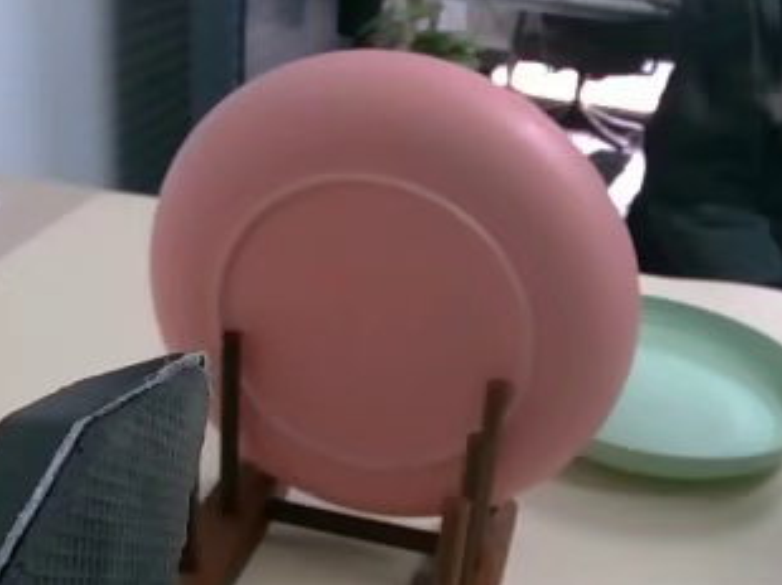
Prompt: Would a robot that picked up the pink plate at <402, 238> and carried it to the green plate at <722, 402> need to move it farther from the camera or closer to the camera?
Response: farther

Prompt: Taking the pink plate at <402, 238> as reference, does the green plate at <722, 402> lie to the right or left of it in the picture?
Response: right

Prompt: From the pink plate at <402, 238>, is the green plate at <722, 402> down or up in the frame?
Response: down

